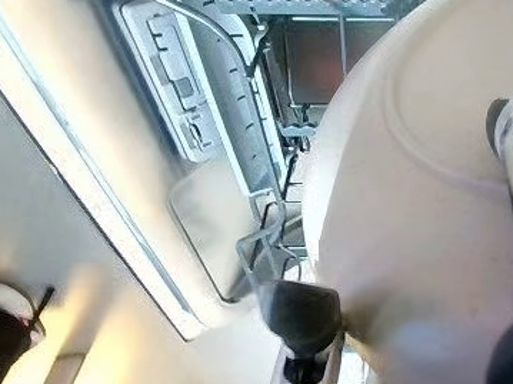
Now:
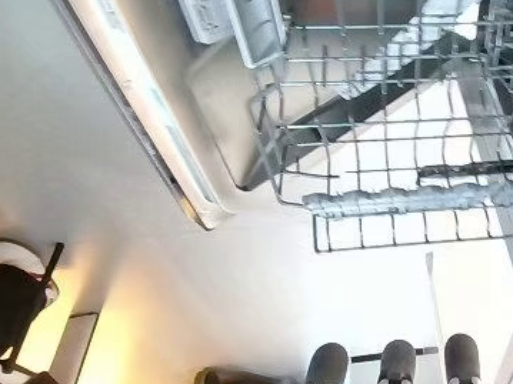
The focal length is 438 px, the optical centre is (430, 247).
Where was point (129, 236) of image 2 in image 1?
[124, 283]
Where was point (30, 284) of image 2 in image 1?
[15, 329]
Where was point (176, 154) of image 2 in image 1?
[151, 273]
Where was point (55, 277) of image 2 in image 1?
[43, 319]
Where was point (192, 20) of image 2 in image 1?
[179, 138]
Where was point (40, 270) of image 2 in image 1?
[28, 313]
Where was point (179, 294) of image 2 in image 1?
[170, 342]
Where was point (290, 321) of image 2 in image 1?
hidden
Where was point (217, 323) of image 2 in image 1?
[208, 372]
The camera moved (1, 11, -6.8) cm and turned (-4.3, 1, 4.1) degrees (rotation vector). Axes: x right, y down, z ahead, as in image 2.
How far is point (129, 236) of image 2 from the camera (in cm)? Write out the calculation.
In image 1: (124, 283)
Lens distortion: small
With the camera's turn undone = (124, 283) rotated by (4.3, -1, -4.1) degrees = (116, 273)
Parallax in y = 273 - 236 = 37 px
Pixels from centre = 273 - 247 = 26 px
Depth = (focal length * move down - pixels from centre * move ahead) / parallax = (438 * 11 - 26 * (-6.8)) / 37 = (4818 - (-176.8)) / 37 = 4994.8 / 37 = 135.0 cm
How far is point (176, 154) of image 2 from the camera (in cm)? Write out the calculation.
In image 1: (151, 273)
Lens distortion: small
With the camera's turn undone = (151, 273) rotated by (4.3, -1, -4.1) degrees = (143, 261)
Parallax in y = 261 - 154 = 107 px
Pixels from centre = 261 - 247 = 14 px
Depth = (focal length * move down - pixels from centre * move ahead) / parallax = (438 * 11 - 14 * (-6.8)) / 107 = (4818 - (-95.2)) / 107 = 4913.2 / 107 = 45.9 cm
